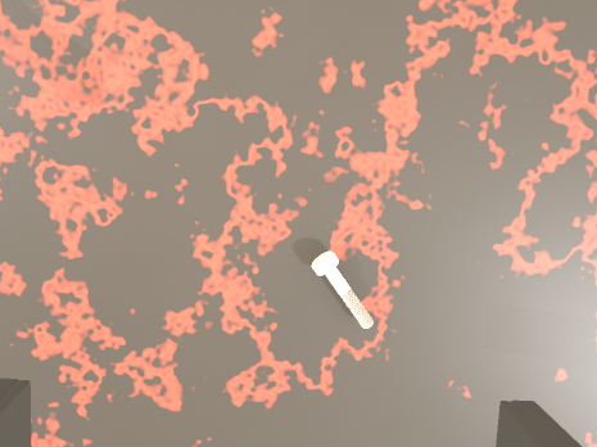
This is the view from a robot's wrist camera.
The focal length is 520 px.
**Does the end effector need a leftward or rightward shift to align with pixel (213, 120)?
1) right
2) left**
2) left

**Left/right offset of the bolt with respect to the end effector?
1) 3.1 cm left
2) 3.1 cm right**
2) 3.1 cm right

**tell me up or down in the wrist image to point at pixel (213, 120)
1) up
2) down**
1) up

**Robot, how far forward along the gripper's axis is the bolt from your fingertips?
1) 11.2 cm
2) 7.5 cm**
1) 11.2 cm

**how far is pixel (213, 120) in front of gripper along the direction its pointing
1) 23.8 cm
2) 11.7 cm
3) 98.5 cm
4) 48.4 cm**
2) 11.7 cm

